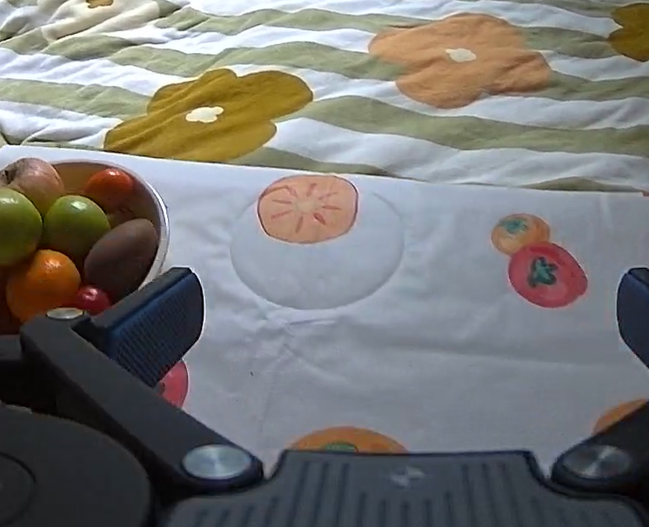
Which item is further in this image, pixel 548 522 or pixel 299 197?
pixel 299 197

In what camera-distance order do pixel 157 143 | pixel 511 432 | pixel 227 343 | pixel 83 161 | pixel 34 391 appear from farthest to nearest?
pixel 157 143, pixel 83 161, pixel 227 343, pixel 511 432, pixel 34 391

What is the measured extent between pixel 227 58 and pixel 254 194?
55.8 centimetres

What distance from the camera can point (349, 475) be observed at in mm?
62

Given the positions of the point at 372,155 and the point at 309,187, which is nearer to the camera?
the point at 309,187

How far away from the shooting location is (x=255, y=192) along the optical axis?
1.798ft

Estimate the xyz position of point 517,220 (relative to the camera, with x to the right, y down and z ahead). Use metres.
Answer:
(0.155, -0.032, 0.508)

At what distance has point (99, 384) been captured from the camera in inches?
3.08

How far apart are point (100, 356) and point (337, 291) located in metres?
0.391

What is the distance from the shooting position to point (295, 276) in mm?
487

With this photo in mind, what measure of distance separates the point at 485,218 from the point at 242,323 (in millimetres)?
210

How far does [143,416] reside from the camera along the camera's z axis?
2.85 inches

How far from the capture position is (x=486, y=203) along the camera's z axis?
0.523m

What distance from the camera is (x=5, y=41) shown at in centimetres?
112.0

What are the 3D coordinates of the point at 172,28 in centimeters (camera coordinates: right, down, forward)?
(-29.0, -42.3, 112.8)

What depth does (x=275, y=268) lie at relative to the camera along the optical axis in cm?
49.1

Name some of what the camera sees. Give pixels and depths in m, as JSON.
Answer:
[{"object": "bare cloth", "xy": [449, 326], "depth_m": 0.447}, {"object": "kiwi", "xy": [123, 254], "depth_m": 0.446}, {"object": "bowl", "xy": [156, 212], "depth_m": 0.491}]

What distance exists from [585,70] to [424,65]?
10.48 inches
